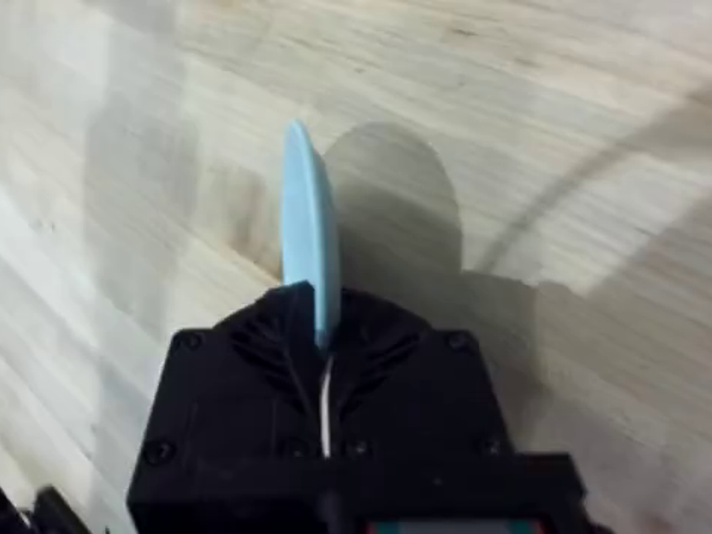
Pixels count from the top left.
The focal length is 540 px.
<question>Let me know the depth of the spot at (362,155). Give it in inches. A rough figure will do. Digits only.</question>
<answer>10</answer>
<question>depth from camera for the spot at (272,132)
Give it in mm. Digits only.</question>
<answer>285</answer>
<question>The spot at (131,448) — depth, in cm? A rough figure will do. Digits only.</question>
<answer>39</answer>
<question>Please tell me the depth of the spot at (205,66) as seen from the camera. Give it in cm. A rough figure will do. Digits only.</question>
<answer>30</answer>
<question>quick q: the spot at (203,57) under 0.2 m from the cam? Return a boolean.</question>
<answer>False</answer>
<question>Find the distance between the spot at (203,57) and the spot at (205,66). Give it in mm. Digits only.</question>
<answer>5</answer>
